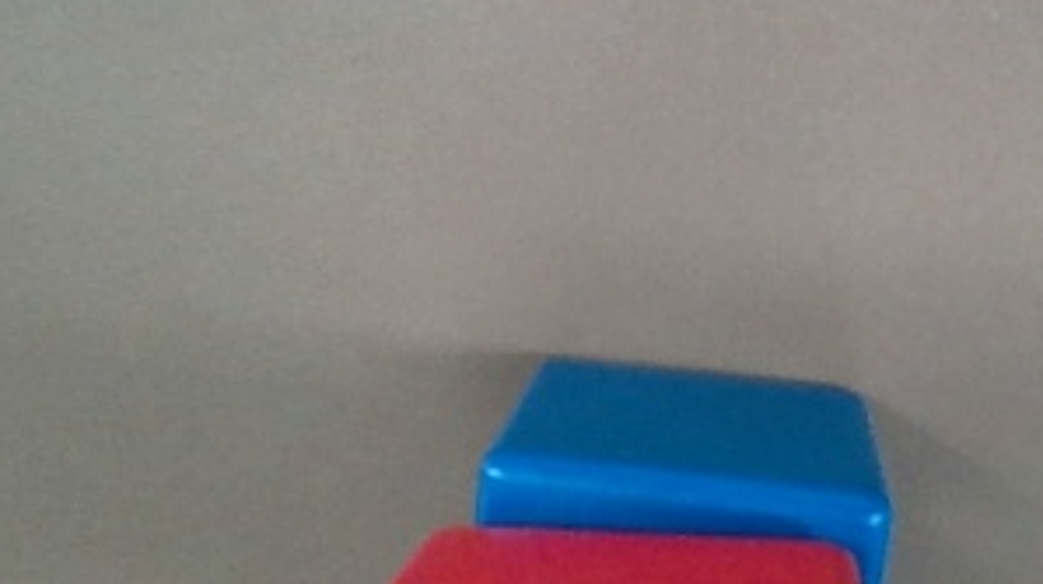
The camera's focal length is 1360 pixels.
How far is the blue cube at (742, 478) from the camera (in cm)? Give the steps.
True span ~ 5.3 cm
Edge pixels: (512, 414), (890, 519)
Span in the image = sqrt((890 - 512)**2 + (519 - 414)**2) = 392 px
Distance from the camera = focal length * true span / span in the image = 1360 * 5.3 / 392 = 18.4 cm
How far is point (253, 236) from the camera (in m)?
0.207
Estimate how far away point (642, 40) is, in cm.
20.1
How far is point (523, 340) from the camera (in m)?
0.209
